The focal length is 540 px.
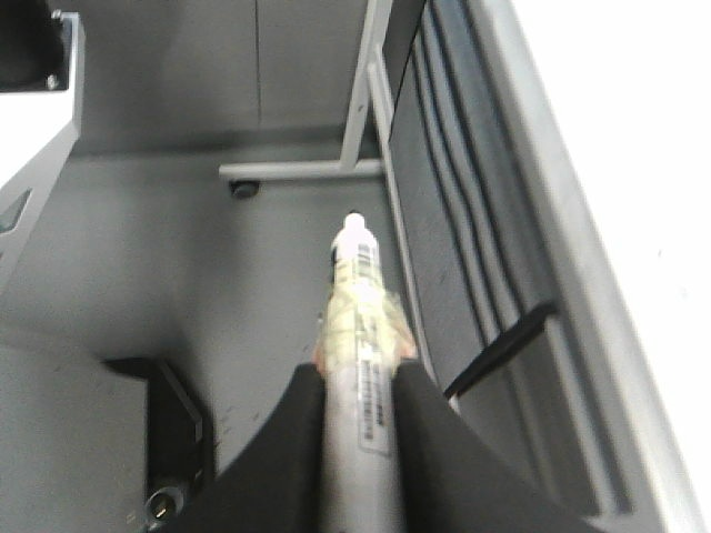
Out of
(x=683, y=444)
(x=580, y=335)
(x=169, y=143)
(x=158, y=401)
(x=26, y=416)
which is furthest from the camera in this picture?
(x=169, y=143)

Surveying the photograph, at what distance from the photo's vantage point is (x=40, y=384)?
0.584 metres

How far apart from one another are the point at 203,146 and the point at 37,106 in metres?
0.841

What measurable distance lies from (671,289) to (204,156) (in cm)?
115.0

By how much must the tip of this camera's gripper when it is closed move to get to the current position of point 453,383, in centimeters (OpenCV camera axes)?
(10.2, 11.0, 48.2)

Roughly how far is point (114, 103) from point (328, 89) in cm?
43.2

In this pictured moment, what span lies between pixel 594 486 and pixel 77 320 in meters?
1.000

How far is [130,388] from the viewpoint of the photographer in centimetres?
79.7

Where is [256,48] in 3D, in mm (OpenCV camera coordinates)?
(-191, -380, 1005)

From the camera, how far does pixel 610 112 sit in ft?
1.046

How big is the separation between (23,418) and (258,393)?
54.0 centimetres

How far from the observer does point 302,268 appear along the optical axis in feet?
3.907

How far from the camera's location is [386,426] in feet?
0.329

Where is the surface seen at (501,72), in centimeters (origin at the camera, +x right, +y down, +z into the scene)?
(10.0, -12.9, 38.8)

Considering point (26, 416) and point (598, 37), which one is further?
point (26, 416)

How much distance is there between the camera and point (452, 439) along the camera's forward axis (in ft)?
0.270

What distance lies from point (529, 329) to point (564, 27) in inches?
8.74

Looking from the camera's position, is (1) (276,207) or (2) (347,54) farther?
(1) (276,207)

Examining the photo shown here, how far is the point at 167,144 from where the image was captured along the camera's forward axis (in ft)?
4.057

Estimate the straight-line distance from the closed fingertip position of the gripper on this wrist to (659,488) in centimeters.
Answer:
21.4

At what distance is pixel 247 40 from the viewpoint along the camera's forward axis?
3.238ft

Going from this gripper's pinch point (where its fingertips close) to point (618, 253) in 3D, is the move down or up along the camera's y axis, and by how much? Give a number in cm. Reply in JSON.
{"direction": "up", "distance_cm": 3.2}

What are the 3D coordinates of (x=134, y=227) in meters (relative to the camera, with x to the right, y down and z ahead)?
(-0.489, -0.061, 1.187)

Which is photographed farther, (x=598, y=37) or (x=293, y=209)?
(x=293, y=209)

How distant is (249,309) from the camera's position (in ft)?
3.721

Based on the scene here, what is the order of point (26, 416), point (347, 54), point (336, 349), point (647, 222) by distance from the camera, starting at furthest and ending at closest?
point (347, 54) → point (26, 416) → point (647, 222) → point (336, 349)

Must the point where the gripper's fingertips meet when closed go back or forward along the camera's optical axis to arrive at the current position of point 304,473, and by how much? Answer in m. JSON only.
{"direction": "back", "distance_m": 0.041}
